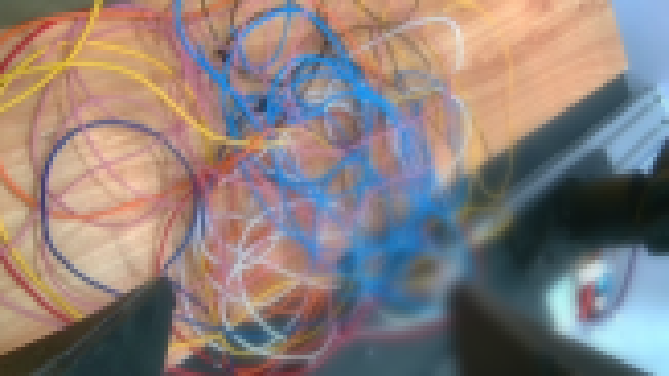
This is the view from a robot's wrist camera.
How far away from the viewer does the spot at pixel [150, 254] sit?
Approx. 247 mm
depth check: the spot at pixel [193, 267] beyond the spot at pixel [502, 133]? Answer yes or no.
No
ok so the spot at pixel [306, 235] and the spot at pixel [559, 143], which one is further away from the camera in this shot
The spot at pixel [559, 143]
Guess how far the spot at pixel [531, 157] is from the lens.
Approx. 488 mm
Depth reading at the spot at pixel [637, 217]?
Approx. 422 mm
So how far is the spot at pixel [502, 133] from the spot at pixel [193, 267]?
Approx. 297 mm
